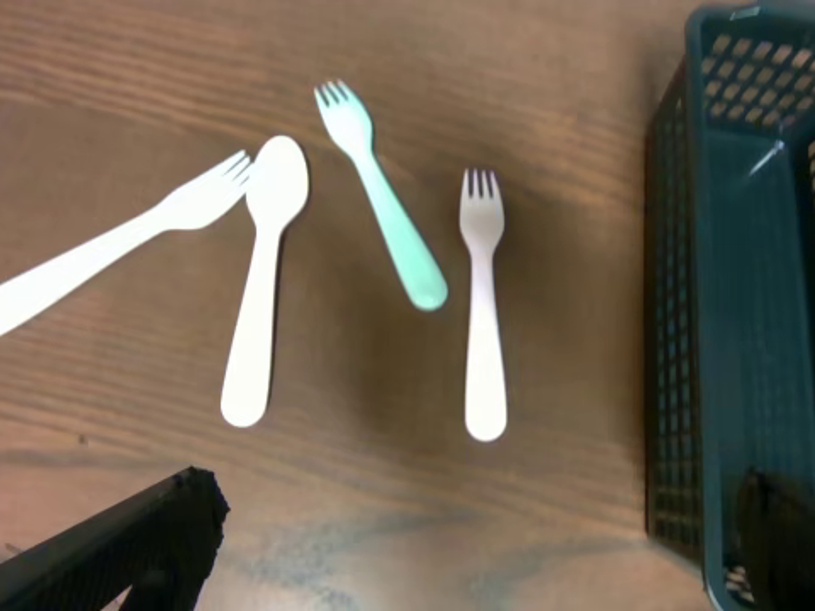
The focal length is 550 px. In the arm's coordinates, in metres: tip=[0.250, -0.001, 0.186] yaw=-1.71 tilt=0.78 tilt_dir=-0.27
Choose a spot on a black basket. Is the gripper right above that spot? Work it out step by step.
Black basket: at (810, 387)
Where the gripper would land: (416, 491)
Offset right in the picture ≈ 0.226 m
Offset up in the picture ≈ 0.059 m
Picture right, in the arm's axes = (cos(yaw), sin(yaw)) = (cos(-1.71), sin(-1.71)) = (-0.139, -0.990)
Picture up, in the arm's axes = (-sin(yaw), cos(yaw)) = (0.990, -0.139)
Move = offset right × picture right + offset up × picture up = 0.226 × (-0.139, -0.990) + 0.059 × (0.990, -0.139) = (0.027, -0.232) m
Goal = tip + move = (0.250, -0.001) + (0.027, -0.232) = (0.277, -0.233) m
Length of the move = √(0.027² + (-0.232)²) = 0.234 m
Lined up (within 0.02 m)? 0.234 ≥ 0.02, so no
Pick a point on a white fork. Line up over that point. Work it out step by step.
White fork: at (481, 201)
Where the gripper would land: (416, 491)
Offset right in the picture ≈ 0.031 m
Offset up in the picture ≈ 0.164 m
Picture right, in the arm's axes = (cos(yaw), sin(yaw)) = (cos(-1.71), sin(-1.71)) = (-0.139, -0.990)
Picture up, in the arm's axes = (-sin(yaw), cos(yaw)) = (0.990, -0.139)
Move = offset right × picture right + offset up × picture up = 0.031 × (-0.139, -0.990) + 0.164 × (0.990, -0.139) = (0.158, -0.053) m
Goal = tip + move = (0.250, -0.001) + (0.158, -0.053) = (0.408, -0.054) m
Length of the move = √(0.158² + (-0.053)²) = 0.167 m
Lined up before the move (within 0.02 m)? 0.167 ≥ 0.02, so no
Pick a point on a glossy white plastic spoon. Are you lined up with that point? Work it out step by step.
Glossy white plastic spoon: at (277, 187)
Where the gripper would land: (416, 491)
Offset right in the picture ≈ -0.088 m
Offset up in the picture ≈ 0.163 m
Picture right, in the arm's axes = (cos(yaw), sin(yaw)) = (cos(-1.71), sin(-1.71)) = (-0.139, -0.990)
Picture up, in the arm's axes = (-sin(yaw), cos(yaw)) = (0.990, -0.139)
Move = offset right × picture right + offset up × picture up = -0.088 × (-0.139, -0.990) + 0.163 × (0.990, -0.139) = (0.174, 0.064) m
Goal = tip + move = (0.250, -0.001) + (0.174, 0.064) = (0.424, 0.063) m
Length of the move = √(0.174² + 0.064²) = 0.185 m
Lined up (within 0.02 m)? 0.185 ≥ 0.02, so no
